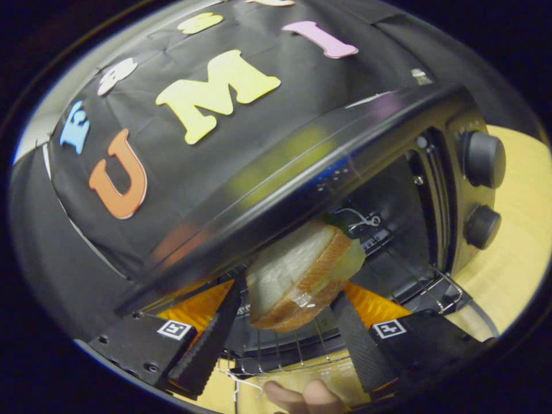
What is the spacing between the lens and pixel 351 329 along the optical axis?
7.3cm

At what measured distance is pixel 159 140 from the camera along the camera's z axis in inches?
17.18

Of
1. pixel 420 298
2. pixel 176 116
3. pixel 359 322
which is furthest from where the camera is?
pixel 176 116

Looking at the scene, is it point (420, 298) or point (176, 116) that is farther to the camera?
point (176, 116)

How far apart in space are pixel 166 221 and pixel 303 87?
0.61m

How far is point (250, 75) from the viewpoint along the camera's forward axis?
0.41 meters

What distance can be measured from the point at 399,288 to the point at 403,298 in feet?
0.04

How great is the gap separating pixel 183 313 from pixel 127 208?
581 millimetres

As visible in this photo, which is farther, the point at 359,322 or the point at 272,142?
the point at 272,142

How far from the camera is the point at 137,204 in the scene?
18.34 inches

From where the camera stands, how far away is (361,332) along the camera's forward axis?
0.06 m

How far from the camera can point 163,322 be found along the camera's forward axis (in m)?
0.06

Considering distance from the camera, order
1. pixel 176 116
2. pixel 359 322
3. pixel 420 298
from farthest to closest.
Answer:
pixel 176 116, pixel 420 298, pixel 359 322

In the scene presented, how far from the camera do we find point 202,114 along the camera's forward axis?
431 millimetres

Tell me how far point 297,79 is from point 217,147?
1.083 feet

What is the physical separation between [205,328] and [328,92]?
0.62m

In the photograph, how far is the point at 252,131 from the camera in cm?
45.3

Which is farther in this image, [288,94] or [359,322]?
[288,94]

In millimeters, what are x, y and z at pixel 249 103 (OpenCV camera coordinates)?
(-77, -328, 433)

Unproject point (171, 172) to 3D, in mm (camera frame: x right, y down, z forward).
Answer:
(-300, -113, 460)

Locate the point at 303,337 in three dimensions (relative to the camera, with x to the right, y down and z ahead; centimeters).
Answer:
(2.6, 15.3, 14.1)

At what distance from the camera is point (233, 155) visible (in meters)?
0.46

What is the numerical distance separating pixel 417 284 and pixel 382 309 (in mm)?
74
